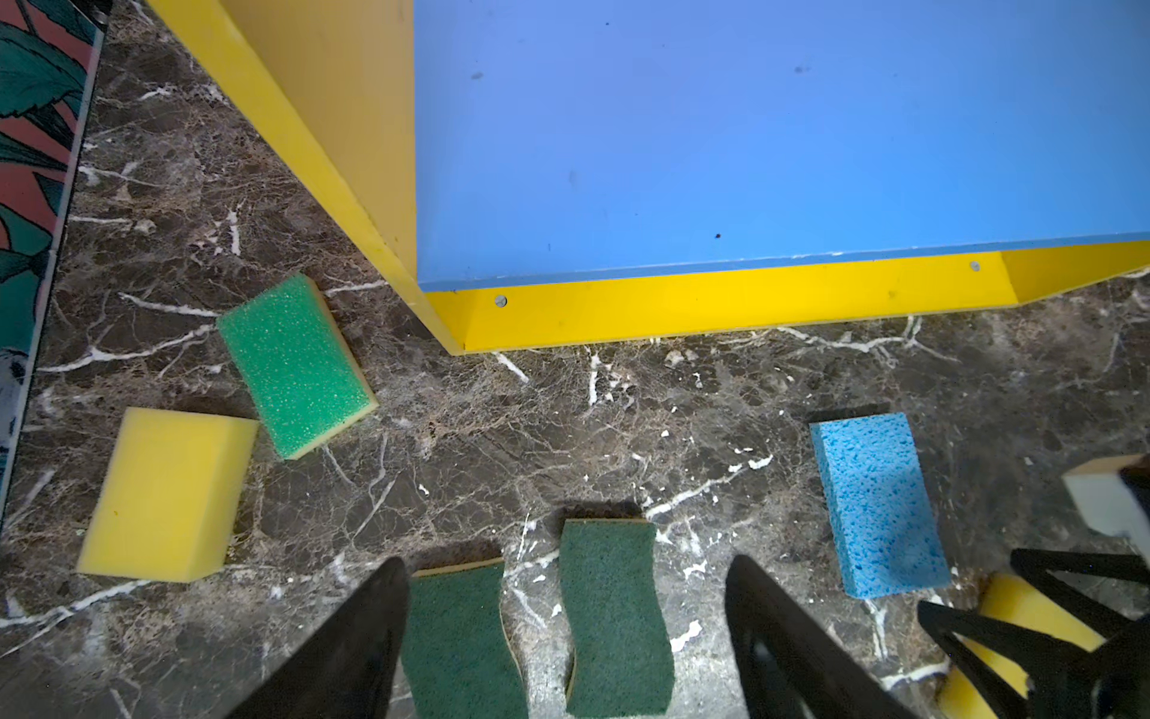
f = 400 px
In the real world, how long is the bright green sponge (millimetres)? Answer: 117 mm
